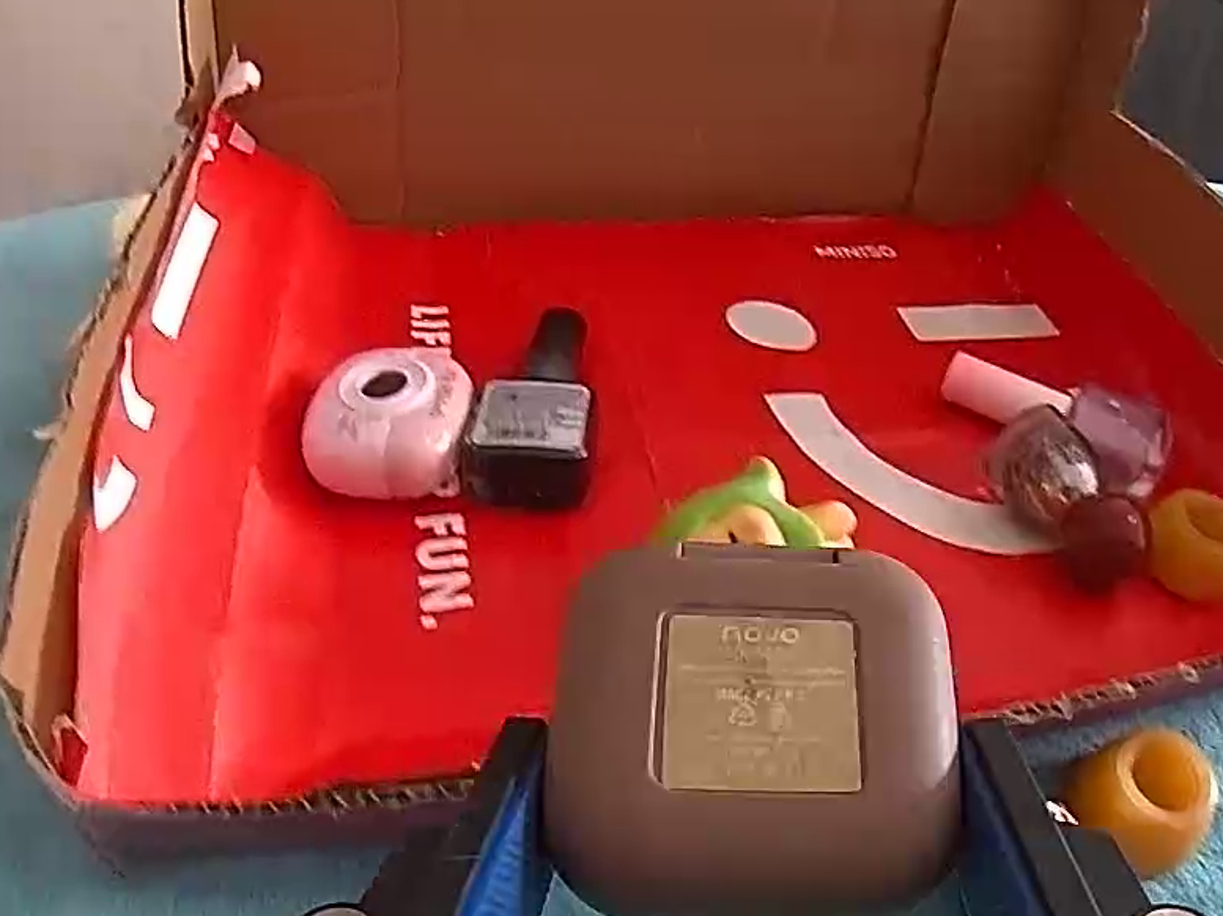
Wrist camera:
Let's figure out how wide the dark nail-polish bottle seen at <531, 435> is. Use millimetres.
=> 33 mm
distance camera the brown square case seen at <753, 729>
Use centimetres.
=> 10.8 cm
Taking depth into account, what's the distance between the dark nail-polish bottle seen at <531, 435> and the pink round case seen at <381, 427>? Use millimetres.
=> 40 mm
